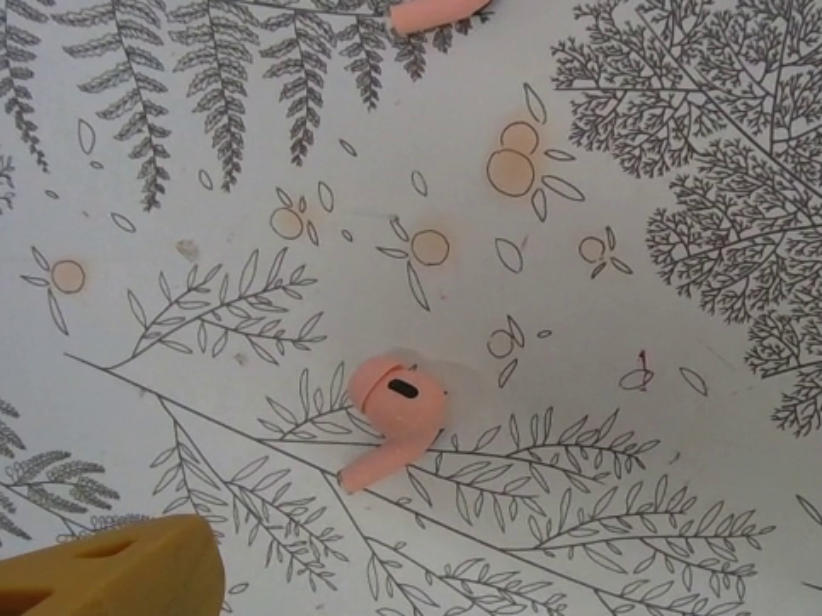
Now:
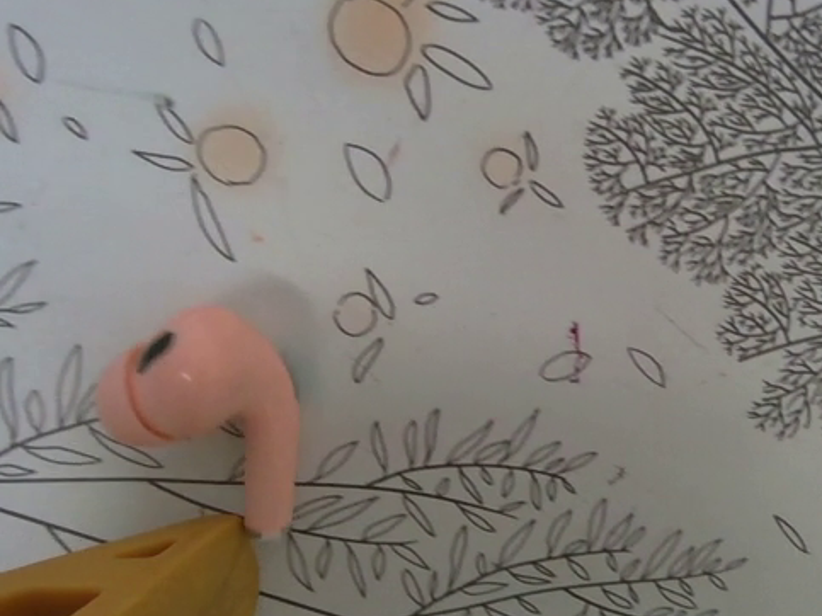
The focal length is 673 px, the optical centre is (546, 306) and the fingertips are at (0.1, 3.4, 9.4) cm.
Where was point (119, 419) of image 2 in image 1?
[363, 407]
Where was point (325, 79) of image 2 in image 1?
[484, 200]
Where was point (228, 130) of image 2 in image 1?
[428, 233]
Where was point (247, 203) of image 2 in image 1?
[438, 276]
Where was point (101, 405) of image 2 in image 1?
[353, 398]
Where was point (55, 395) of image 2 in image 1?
[329, 391]
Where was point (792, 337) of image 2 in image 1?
[802, 361]
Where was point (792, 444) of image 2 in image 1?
[807, 441]
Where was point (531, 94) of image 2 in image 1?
[610, 202]
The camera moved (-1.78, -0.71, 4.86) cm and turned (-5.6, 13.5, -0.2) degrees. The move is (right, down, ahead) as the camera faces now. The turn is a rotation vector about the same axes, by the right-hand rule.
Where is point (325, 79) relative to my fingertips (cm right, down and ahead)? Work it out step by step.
In image 1: (484, 200)
Lens distortion: small
Without the rotation = (484, 200) rotated by (5.6, -13.5, 0.2) degrees = (315, 123)
Shift in y = 123 − 79 = 44 px
Pixels from centre = 123 − 306 = -183 px
Depth = (focal length × move down − pixels from centre × move ahead) / shift = (673 × (-0.71) − (-183) × 4.86) / 44 = (-477.83 − (-889.38)) / 44 = 411.55 / 44 = 9.4 cm
Right of the camera = (x − centre x) × depth / focal length = (325 − 546) × 9.4 / 673 = -3.1 cm
Down from the camera = (y − centre y) × depth / focal length = (79 − 306) × 9.4 / 673 = -3.2 cm
Offset = (right, down, depth) − fingertips = (-3.1, -3.2, 9.4) − (0.1, 3.4, 9.4) = (-3.2, -6.6, 0.0) cm
Between the fingers? no
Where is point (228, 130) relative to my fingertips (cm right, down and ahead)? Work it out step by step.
In image 1: (428, 233)
Lens distortion: small, but the parallax is too slight for a reliable depth
Estimated depth ≈ 8.8 cm
Right of the camera = (x − centre x) × depth / focal length = (228 − 546) × 8.8 / 673 = -4.2 cm
Down from the camera = (y − centre y) × depth / focal length = (130 − 306) × 8.8 / 673 = -2.3 cm
Offset = (right, down, depth) − fingertips = (-4.2, -2.3, 8.8) − (0.1, 3.4, 9.4) = (-4.3, -5.7, -0.6) cm
Between the fingers? no
